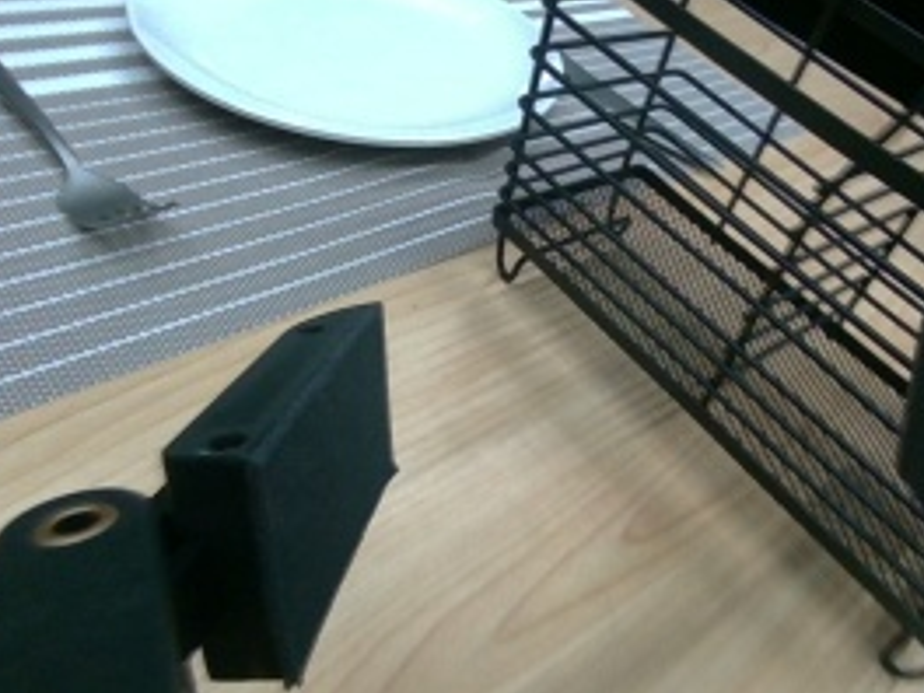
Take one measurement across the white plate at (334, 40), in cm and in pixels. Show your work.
Actual size ≈ 18.2 cm
Edges: (132, 0), (526, 79)
Apparent size = √((526 - 132)² + (79 - 0)²) = 402 px
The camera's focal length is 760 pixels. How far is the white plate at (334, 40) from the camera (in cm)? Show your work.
Depth = focal length × actual size / apparent size = 760 × 18.2 / 402 = 34.4 cm
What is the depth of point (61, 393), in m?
0.211
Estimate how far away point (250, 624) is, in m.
0.070
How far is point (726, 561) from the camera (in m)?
0.231
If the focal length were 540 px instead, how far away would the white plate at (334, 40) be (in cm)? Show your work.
Depth = focal length × actual size / apparent size = 540 × 18.2 / 402 = 24.4 cm
